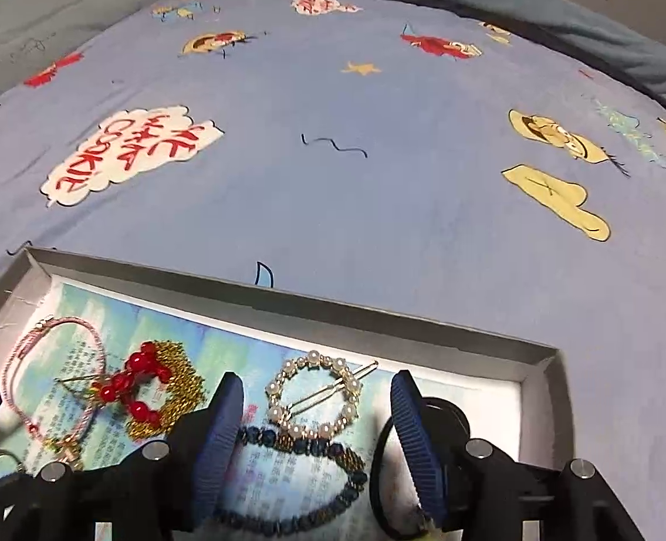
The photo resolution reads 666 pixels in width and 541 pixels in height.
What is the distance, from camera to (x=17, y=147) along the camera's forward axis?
27.9 centimetres

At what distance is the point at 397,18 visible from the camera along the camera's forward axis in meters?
0.58

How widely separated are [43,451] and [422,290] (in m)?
0.22

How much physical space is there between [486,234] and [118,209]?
249 mm

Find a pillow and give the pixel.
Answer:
(25, 20)

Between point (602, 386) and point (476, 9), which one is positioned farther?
point (476, 9)

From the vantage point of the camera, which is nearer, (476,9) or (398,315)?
(398,315)

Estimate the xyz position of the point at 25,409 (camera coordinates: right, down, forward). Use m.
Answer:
(-0.164, 0.072, 0.130)

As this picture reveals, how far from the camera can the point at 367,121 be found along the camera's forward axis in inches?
11.63

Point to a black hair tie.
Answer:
[375,490]

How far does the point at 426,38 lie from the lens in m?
0.51

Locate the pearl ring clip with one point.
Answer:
(313, 359)

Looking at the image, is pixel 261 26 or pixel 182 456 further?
pixel 261 26

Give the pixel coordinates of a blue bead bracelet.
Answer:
(295, 525)

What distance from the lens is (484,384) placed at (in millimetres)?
146

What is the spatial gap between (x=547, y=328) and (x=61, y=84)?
0.64 metres

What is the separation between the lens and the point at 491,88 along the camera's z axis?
0.38 m

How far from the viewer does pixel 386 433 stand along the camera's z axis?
0.14 metres

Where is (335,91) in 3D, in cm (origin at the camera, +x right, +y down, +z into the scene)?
(0.5, -18.2, 33.6)

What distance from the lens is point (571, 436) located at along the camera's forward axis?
102 millimetres

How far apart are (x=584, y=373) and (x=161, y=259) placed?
9.79 inches
